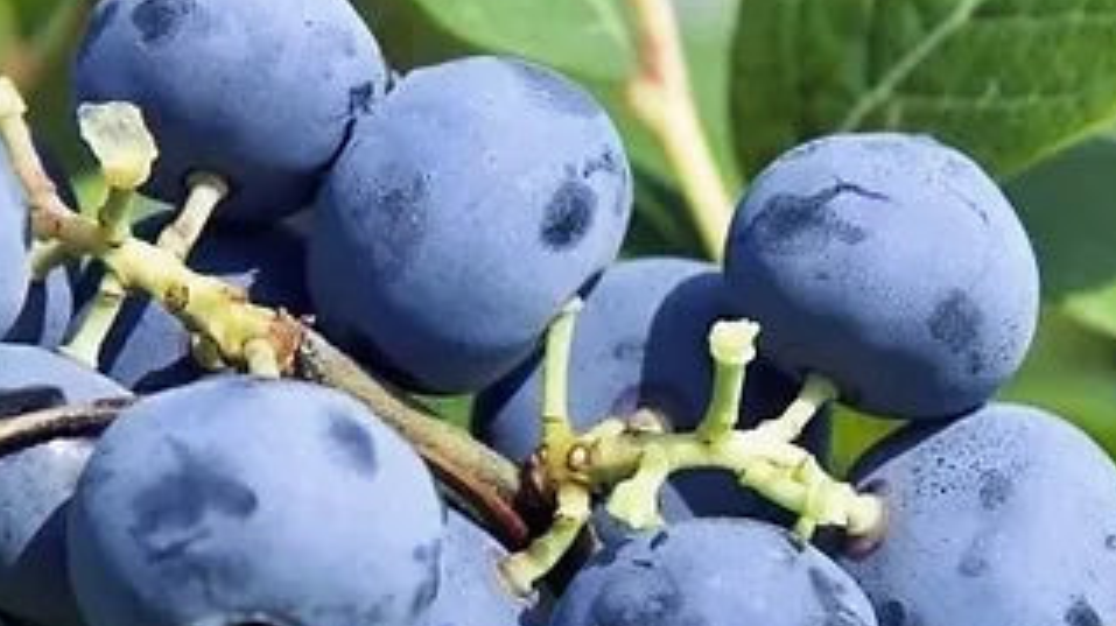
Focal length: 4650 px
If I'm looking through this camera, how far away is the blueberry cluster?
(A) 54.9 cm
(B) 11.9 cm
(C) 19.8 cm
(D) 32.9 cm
C
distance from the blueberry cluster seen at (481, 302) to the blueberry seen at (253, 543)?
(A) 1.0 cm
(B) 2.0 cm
B
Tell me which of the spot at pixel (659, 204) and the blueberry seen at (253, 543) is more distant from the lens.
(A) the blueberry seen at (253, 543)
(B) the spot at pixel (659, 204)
B
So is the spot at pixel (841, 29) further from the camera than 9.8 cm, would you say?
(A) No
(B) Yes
B
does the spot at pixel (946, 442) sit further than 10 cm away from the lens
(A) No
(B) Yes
B
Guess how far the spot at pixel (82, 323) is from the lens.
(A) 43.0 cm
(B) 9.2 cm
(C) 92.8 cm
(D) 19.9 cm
D
